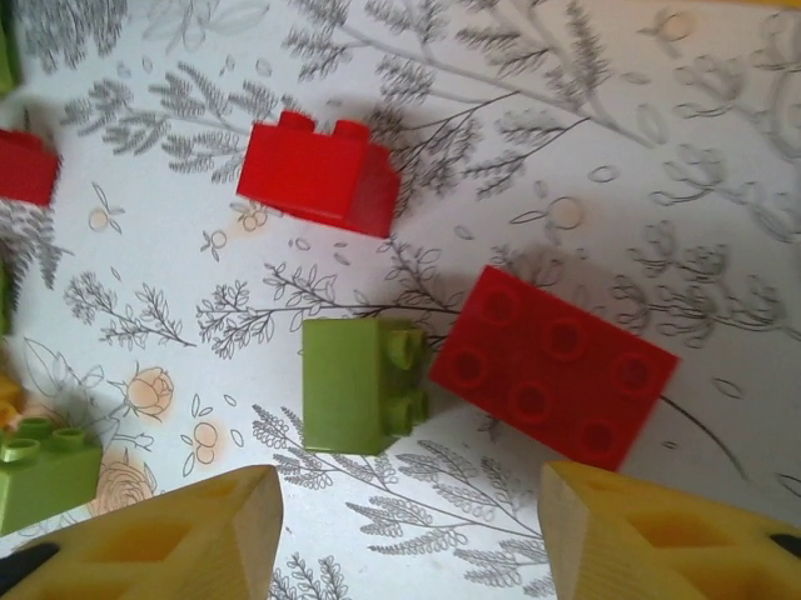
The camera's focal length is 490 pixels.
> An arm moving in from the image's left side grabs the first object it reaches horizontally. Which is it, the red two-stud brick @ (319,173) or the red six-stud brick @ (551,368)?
The red two-stud brick.
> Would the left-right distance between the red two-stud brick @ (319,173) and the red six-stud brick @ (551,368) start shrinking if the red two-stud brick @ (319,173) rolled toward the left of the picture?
No.
